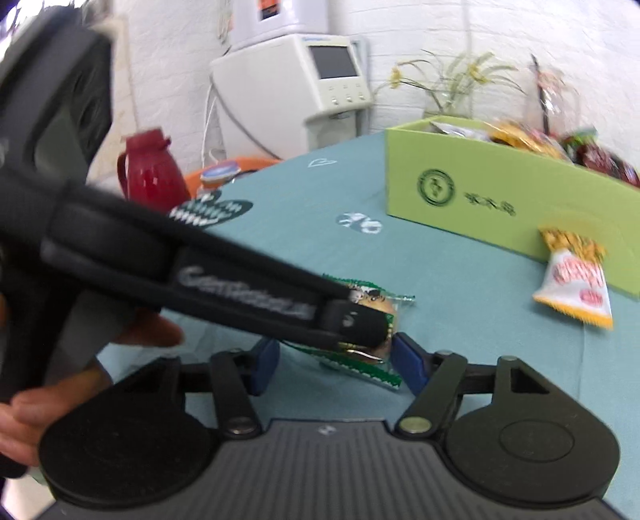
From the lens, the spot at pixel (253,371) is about 9.7 centimeters away.
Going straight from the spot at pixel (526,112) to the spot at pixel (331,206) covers 50.2 centimeters.
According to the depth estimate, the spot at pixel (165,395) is 6.2 centimeters from the camera.
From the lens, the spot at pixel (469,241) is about 25.3 centimeters away.
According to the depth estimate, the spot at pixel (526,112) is 46.6 centimeters from the camera.
